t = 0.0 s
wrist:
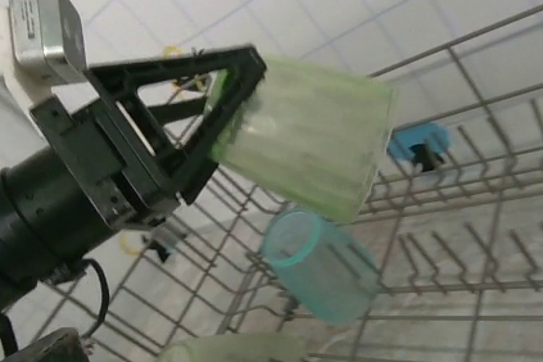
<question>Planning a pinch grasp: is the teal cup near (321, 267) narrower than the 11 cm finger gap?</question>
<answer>Yes.</answer>
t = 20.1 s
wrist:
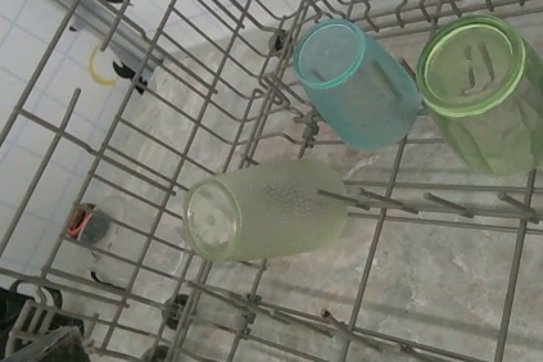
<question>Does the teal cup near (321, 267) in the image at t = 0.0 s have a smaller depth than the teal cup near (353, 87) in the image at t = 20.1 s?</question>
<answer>No.</answer>
